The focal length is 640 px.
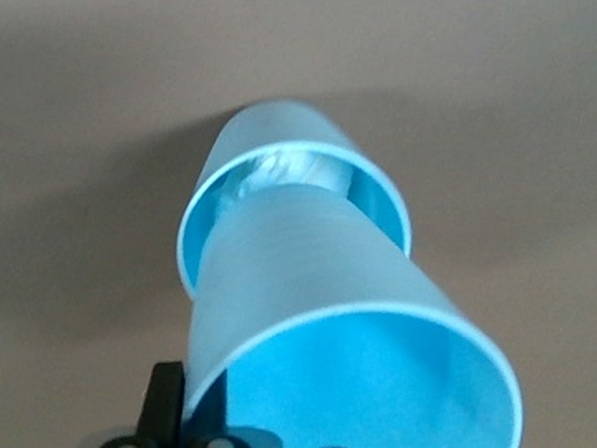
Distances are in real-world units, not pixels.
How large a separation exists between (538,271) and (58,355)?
239 mm

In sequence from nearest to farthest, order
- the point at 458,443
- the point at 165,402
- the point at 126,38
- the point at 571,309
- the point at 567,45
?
the point at 165,402
the point at 458,443
the point at 126,38
the point at 567,45
the point at 571,309

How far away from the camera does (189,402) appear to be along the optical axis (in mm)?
139

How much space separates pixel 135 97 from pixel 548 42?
176 millimetres

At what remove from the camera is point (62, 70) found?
255 mm

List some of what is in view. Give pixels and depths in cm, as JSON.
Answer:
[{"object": "sky-blue cup", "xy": [354, 367], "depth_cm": 20.7}]

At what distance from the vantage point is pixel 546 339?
347 mm

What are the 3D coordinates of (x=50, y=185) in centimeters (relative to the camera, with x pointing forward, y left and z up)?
(27.8, 11.1, 1.7)

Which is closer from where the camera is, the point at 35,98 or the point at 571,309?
the point at 35,98

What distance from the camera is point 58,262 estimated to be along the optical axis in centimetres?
29.6

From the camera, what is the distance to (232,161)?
0.222m

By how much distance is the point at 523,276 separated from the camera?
32.8cm

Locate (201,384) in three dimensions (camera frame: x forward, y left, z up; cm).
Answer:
(13.7, 2.1, -3.3)

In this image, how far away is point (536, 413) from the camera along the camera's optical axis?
366 millimetres

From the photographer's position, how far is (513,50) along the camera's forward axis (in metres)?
0.274

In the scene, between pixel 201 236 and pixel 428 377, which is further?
pixel 201 236

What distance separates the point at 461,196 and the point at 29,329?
217 millimetres

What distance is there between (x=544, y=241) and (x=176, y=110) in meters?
0.185
